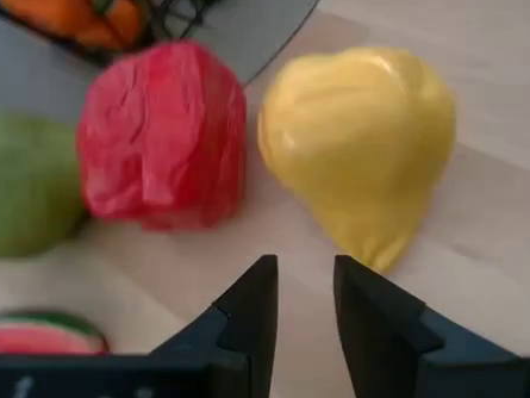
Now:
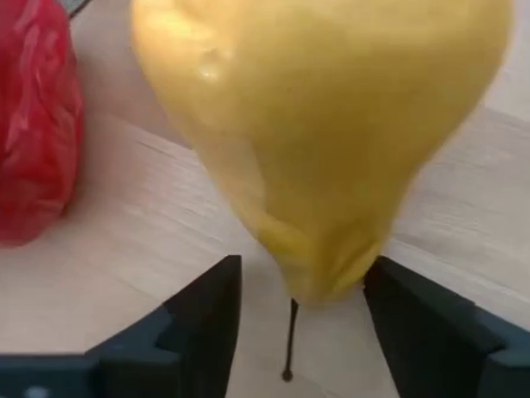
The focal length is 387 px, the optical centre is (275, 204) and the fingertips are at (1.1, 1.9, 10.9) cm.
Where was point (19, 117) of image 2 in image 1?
[225, 155]
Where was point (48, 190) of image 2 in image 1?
[229, 197]
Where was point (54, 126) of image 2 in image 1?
[237, 160]
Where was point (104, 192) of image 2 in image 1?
[252, 201]
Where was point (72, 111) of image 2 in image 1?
[242, 152]
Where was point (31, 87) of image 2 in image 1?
[230, 138]
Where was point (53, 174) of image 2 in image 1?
[234, 188]
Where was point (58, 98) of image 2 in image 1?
[238, 145]
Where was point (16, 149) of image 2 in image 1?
[222, 173]
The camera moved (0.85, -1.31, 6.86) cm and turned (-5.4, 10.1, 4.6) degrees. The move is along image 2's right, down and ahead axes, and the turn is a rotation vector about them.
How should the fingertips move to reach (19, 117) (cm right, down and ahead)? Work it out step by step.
Same point in image 1: (225, 155)
Lens distortion: small
Without the rotation = (225, 155) rotated by (5.4, -10.1, -4.6) degrees = (146, 122)
Parallax in x = 146 - 19 = 127 px
Pixels from centre = 146 - 275 = -129 px
Depth = (focal length * move right - pixels from centre * move ahead) / parallax = (387 * 0.85 - (-129) * 6.86) / 127 = (328.95 - (-884.94)) / 127 = 1213.89 / 127 = 9.6 cm
Right of the camera = (x - centre x) * depth / focal length = (19 - 275) * 9.6 / 387 = -6.4 cm
Down from the camera = (y - centre y) * depth / focal length = (117 - 204) * 9.6 / 387 = -2.2 cm
Offset = (right, down, depth) - fingertips = (-6.4, -2.2, 9.6) - (1.1, 1.9, 10.9) = (-7.5, -4.1, -1.3) cm
Would the fingertips close on that exact spot? no
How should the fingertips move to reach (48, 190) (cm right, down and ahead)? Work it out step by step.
Same point in image 1: (229, 197)
Lens distortion: small
Without the rotation = (229, 197) rotated by (5.4, -10.1, -4.6) degrees = (155, 166)
Parallax in x = 155 - 48 = 107 px
Pixels from centre = 155 - 275 = -120 px
Depth = (focal length * move right - pixels from centre * move ahead) / parallax = (387 * 0.85 - (-120) * 6.86) / 107 = (328.95 - (-823.2)) / 107 = 1152.15 / 107 = 10.8 cm
Right of the camera = (x - centre x) * depth / focal length = (48 - 275) * 10.8 / 387 = -6.3 cm
Down from the camera = (y - centre y) * depth / focal length = (190 - 204) * 10.8 / 387 = -0.4 cm
Offset = (right, down, depth) - fingertips = (-6.3, -0.4, 10.8) - (1.1, 1.9, 10.9) = (-7.4, -2.3, -0.1) cm
Would the fingertips close on that exact spot? no
